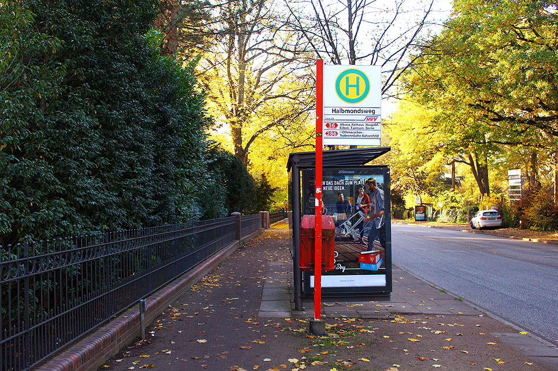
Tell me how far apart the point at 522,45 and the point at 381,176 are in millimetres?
18579

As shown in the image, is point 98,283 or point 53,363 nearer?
point 53,363

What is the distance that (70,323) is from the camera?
4422 millimetres

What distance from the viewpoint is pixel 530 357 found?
523cm

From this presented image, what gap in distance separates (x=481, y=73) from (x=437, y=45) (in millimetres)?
7905

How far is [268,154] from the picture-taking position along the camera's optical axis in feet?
106

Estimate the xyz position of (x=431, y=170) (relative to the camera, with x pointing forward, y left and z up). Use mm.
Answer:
(56250, -18538, 1825)

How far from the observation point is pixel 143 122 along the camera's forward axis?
753 cm

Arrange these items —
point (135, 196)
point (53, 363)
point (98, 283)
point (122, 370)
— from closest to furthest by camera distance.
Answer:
point (53, 363), point (122, 370), point (98, 283), point (135, 196)

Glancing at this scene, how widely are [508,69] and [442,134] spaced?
26.2 feet

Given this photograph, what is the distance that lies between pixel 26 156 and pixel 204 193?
31.9ft

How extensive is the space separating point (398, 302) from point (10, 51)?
22.7 ft

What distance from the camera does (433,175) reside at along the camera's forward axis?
2463 inches

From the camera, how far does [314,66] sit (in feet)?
51.0

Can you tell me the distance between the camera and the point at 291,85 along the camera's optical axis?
23.8 m

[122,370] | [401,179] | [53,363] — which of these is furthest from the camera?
[401,179]

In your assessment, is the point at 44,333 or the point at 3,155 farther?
the point at 3,155

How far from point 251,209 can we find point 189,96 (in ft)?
61.1

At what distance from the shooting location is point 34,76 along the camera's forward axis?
5.67 meters

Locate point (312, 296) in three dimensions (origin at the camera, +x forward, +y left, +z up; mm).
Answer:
(7379, -535, -1770)

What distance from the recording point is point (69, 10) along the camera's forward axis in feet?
21.2

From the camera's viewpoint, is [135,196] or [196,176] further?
[196,176]

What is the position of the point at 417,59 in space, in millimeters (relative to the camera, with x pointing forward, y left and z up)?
(15352, -4610, 4190)
